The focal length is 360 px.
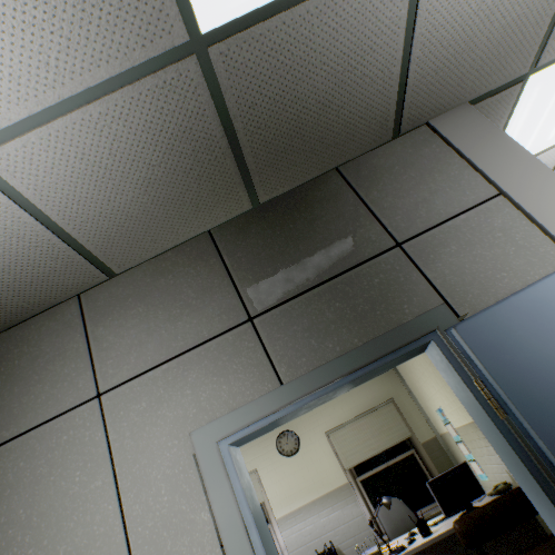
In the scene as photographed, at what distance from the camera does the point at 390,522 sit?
15.5ft

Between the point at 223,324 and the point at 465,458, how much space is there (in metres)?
4.78

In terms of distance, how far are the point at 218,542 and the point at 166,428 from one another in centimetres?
56

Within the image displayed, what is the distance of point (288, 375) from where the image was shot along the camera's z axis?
1.76 meters

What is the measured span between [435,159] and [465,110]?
1.40ft

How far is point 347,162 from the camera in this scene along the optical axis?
92.8 inches

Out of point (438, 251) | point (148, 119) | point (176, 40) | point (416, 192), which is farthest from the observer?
point (416, 192)

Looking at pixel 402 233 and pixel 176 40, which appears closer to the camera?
pixel 176 40

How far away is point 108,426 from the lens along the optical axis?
1797mm

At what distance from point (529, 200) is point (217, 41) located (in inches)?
68.9

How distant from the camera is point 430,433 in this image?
586 cm

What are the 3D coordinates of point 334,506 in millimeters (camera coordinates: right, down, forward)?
(920, 3731, 5593)

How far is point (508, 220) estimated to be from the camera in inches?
76.6

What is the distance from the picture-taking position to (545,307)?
5.11 feet

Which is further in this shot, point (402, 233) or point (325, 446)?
point (325, 446)

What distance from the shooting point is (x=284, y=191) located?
2296 mm

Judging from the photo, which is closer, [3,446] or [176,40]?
[176,40]

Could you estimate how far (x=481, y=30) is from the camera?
1988 millimetres

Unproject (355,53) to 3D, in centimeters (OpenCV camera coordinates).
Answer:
(37, -107, 178)

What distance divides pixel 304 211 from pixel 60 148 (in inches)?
51.0

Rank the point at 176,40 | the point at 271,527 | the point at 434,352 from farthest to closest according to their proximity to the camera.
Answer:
1. the point at 271,527
2. the point at 434,352
3. the point at 176,40

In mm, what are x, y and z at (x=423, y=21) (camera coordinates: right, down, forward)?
(706, -1235, 1799)

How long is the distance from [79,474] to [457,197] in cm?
250
